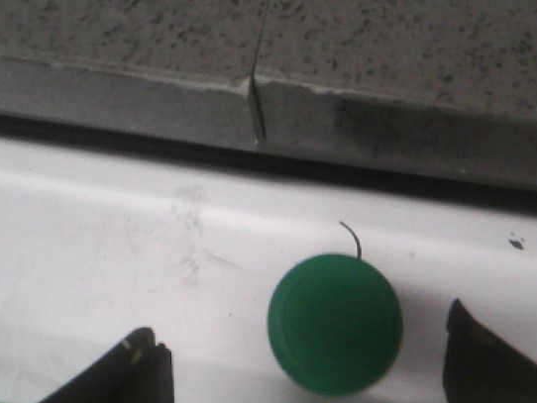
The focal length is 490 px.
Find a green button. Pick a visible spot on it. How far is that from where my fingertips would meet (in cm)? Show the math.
Where the fingertips would meet: pixel (307, 360), depth ≈ 11.7 cm
Green button: pixel (334, 317), depth ≈ 13.6 cm
Forward = object depth - fingertip depth = 13.6 - 11.7 = 1.9 cm
Right of the fingertips ≈ 0.8 cm
Down from the fingertips ≈ -0.6 cm
Straight-line distance = sqrt(forward^2 + right^2 + down^2) = sqrt(1.9^2 + 0.8^2 + (-0.6)^2) = 2.1 cm
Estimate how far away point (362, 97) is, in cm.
13.4
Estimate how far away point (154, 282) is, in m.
0.215
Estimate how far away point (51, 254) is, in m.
0.219
